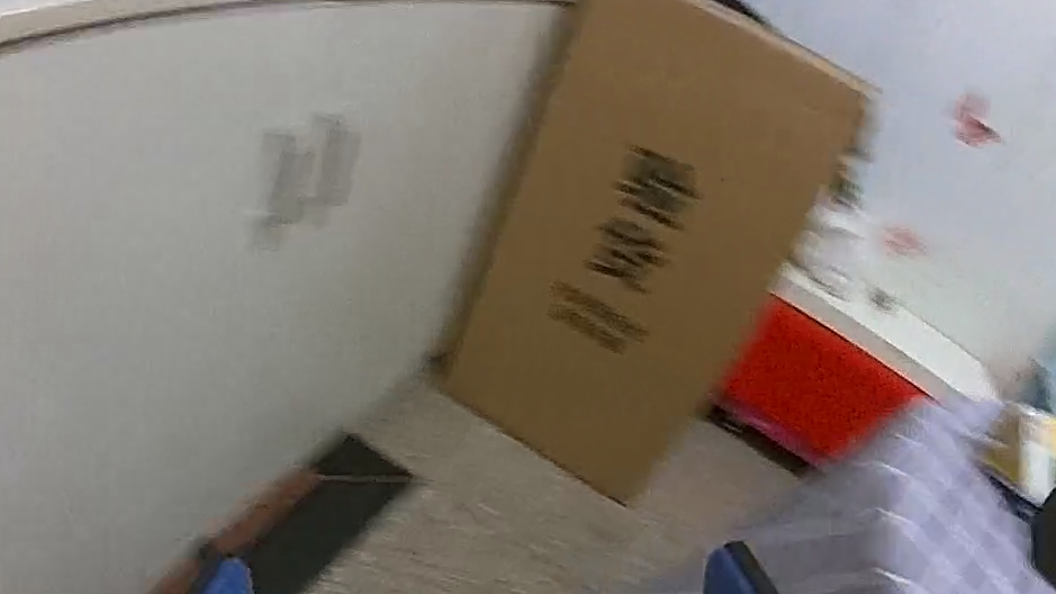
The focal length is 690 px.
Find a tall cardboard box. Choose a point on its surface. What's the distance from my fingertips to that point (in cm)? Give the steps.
Where the fingertips would meet: pixel (472, 555), depth ≈ 13.1 cm
Tall cardboard box: pixel (691, 143), depth ≈ 89.1 cm
Forward = object depth − fingertip depth = 89.1 − 13.1 = 76.0 cm
Right of the fingertips ≈ 30.1 cm
Down from the fingertips ≈ -35.7 cm
Total distance = √(forward² + right² + down²) = √(76.0² + 30.1² + (-35.7)²) = 89.2 cm
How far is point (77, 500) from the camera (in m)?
0.572
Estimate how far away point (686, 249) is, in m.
0.971
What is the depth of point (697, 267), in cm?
97.6
